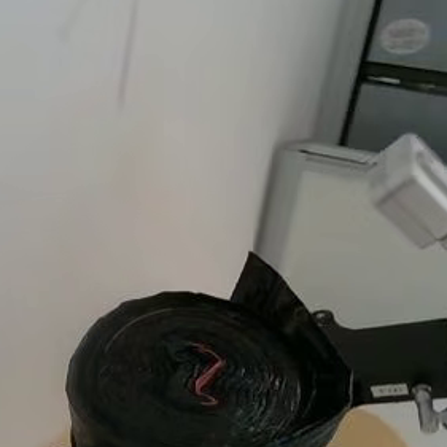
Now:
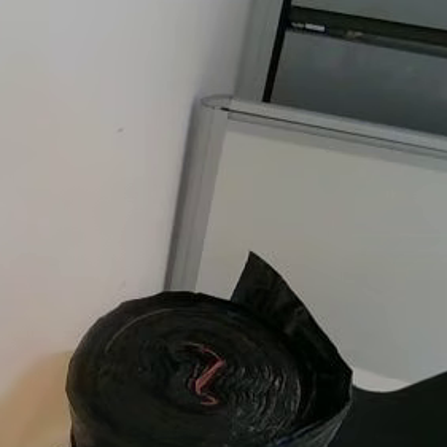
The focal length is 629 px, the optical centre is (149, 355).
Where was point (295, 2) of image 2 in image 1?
[370, 58]
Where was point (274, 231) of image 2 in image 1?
[345, 263]
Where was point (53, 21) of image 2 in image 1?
[170, 79]
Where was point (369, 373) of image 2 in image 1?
hidden
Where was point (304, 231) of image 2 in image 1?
[374, 264]
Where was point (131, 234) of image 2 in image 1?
[215, 259]
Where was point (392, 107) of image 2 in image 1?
out of view
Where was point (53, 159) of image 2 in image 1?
[161, 188]
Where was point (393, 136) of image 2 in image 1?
out of view
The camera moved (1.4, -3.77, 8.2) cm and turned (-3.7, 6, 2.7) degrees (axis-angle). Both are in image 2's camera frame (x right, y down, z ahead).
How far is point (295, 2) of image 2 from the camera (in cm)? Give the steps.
Same point in image 1: (370, 58)
Lens distortion: small
Without the rotation = (370, 58) rotated by (3.7, -6, -2.7) degrees = (289, 8)
Shift in x = 289 - 295 = -6 px, too small to triangulate
Depth by eye ≈ 100.2 cm
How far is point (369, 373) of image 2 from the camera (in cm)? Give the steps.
Same point in image 1: hidden, so can't triangulate
Depth by eye ≈ 86.5 cm
